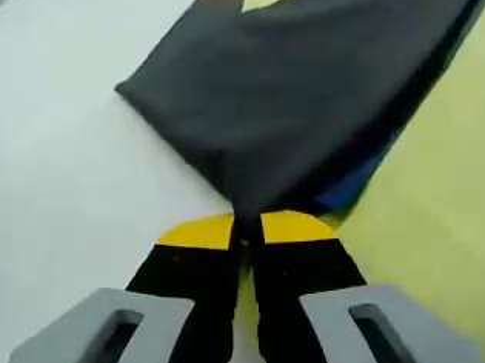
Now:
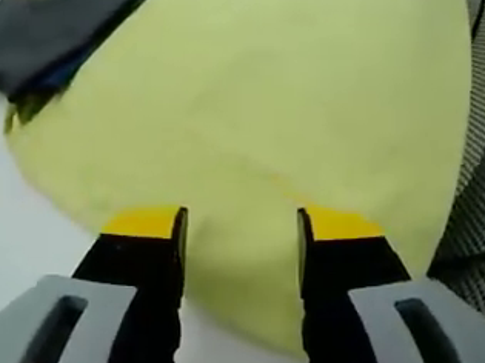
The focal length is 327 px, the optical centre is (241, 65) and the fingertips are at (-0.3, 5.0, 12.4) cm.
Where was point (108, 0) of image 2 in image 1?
[407, 44]
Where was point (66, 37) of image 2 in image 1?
[353, 97]
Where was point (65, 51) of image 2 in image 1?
[355, 125]
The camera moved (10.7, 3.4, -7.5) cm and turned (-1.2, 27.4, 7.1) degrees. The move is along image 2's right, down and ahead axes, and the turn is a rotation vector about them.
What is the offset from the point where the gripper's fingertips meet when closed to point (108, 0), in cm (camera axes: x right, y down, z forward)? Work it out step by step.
Same point in image 1: (407, 44)
Lens distortion: too large to triangulate
Depth: about 24.7 cm
Right of the camera: about -10.8 cm
Down from the camera: about -5.3 cm
From the fingertips = (right, down, depth) - fingertips = (-10.8, -5.3, 24.7) - (-0.3, 5.0, 12.4) = (-10.5, -10.3, 12.3) cm
Would closing now pinch that exact spot? no
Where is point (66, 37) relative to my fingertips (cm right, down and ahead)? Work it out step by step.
Same point in image 1: (353, 97)
Lens distortion: too large to triangulate
Depth: about 21.9 cm
Right of the camera: about -13.0 cm
Down from the camera: about -2.1 cm
From the fingertips = (right, down, depth) - fingertips = (-13.0, -2.1, 21.9) - (-0.3, 5.0, 12.4) = (-12.7, -7.1, 9.5) cm
Would closing now pinch that exact spot? no
